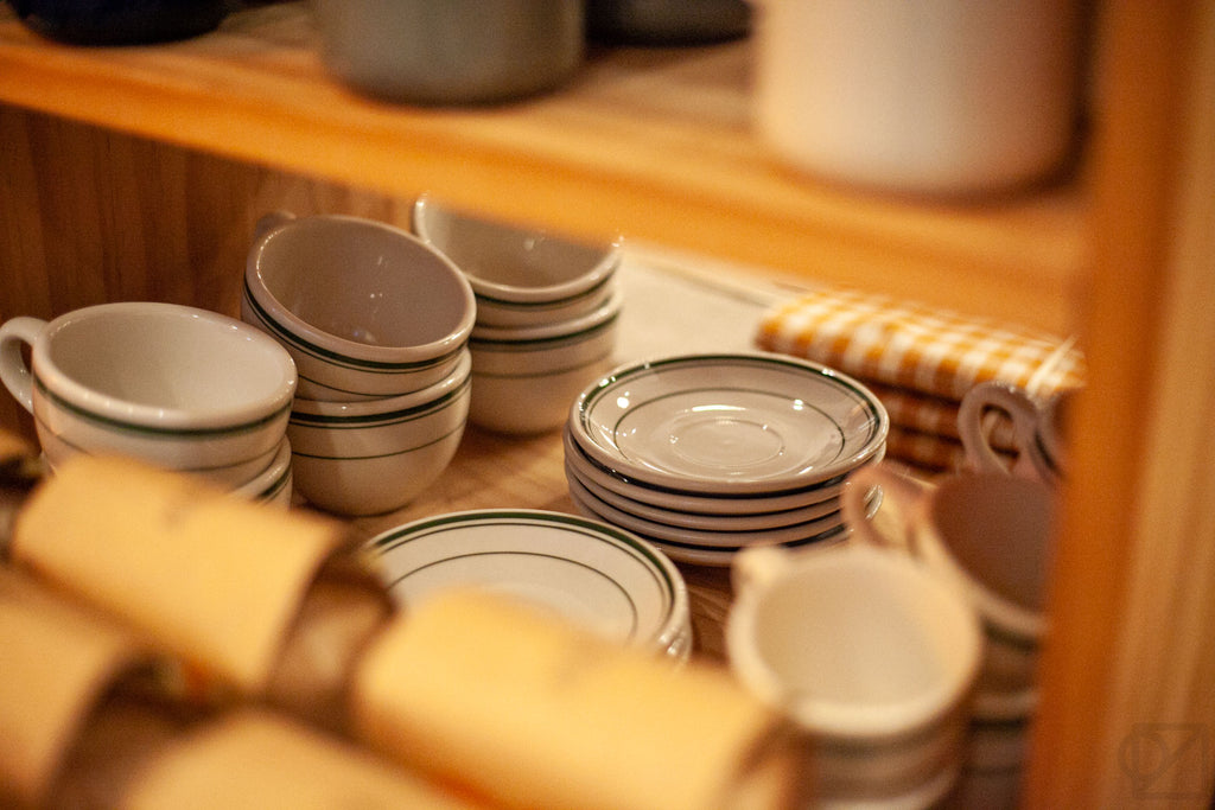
<question>Let me know the depth of pixel (161, 644). (Unit: centimeters) Number only.</question>
<answer>59.6</answer>
<question>Let me know the depth of pixel (186, 221). (Unit: centimeters) Number only.</question>
<answer>87.4</answer>
<question>Let me know the depth of the yellow gingham checkered cloth at (918, 362). (Unit: centimeters) Number only.</question>
<answer>104.7</answer>
